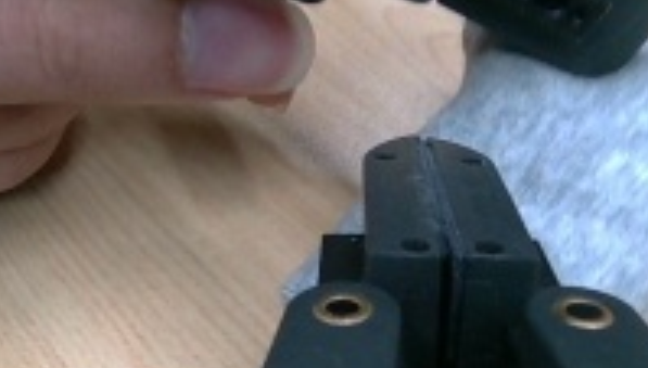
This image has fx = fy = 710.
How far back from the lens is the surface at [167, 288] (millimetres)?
136
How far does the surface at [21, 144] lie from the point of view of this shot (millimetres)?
120
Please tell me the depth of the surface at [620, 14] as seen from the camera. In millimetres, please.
95
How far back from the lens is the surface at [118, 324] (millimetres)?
132
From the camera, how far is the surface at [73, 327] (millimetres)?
133
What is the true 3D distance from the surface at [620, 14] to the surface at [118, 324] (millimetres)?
100
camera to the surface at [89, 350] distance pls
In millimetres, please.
130
